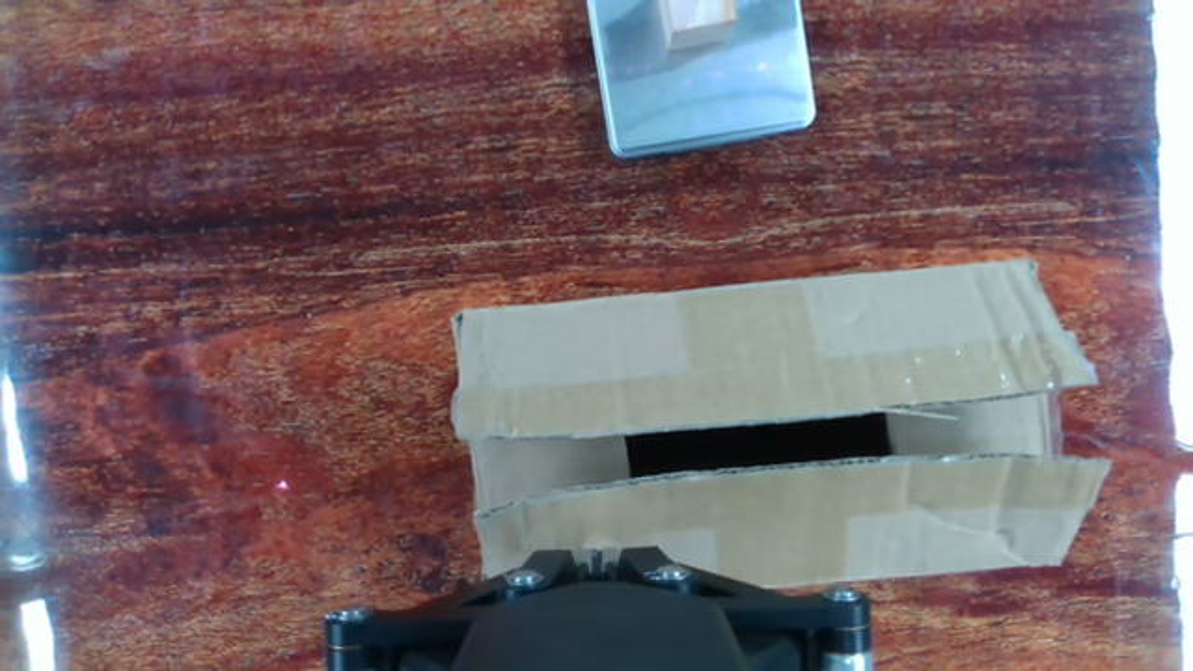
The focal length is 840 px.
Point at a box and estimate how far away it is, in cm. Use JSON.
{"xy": [938, 347], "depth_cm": 28.5}
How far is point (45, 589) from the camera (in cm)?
45.4
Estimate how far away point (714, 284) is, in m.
0.447
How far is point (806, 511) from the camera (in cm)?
28.6
